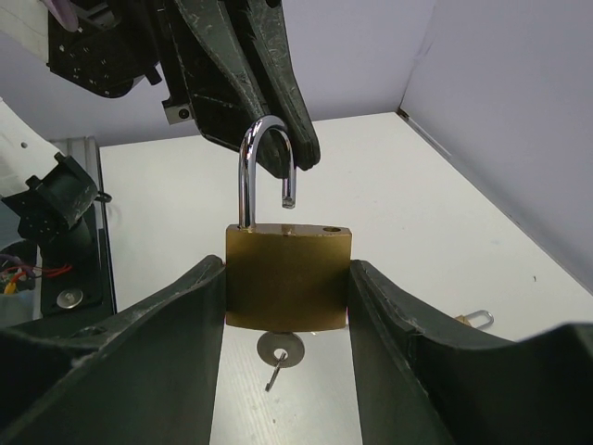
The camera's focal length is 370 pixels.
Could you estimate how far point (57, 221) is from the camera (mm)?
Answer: Roughly 426 mm.
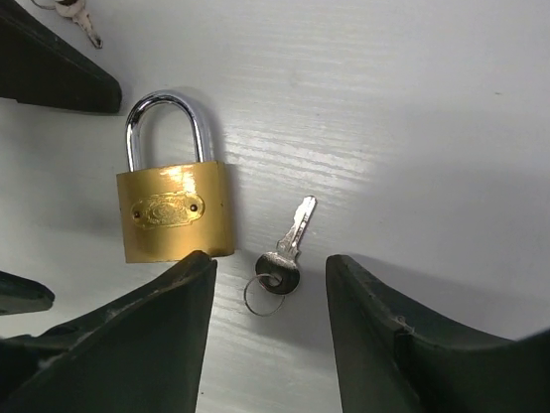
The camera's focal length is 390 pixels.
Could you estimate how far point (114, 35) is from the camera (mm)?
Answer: Roughly 182 mm.
